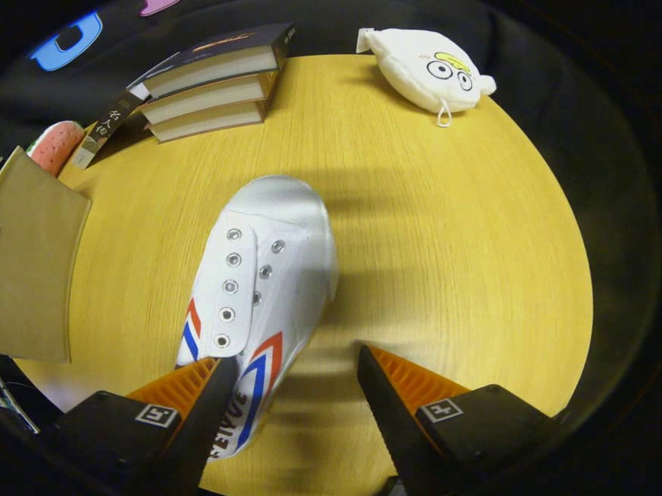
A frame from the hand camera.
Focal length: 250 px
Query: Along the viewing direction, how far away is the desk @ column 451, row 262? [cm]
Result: I'd say 18.4 centimetres.
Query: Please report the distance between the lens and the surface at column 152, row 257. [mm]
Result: It's roughly 201 millimetres from the lens.
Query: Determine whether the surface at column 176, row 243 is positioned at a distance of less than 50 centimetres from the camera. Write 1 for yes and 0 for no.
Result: 1
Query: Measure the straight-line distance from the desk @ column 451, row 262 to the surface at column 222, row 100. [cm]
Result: Approximately 30.3 centimetres.
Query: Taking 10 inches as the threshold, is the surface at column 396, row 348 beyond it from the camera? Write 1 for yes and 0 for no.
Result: 0
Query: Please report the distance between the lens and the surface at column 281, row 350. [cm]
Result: Close to 12.0 centimetres.
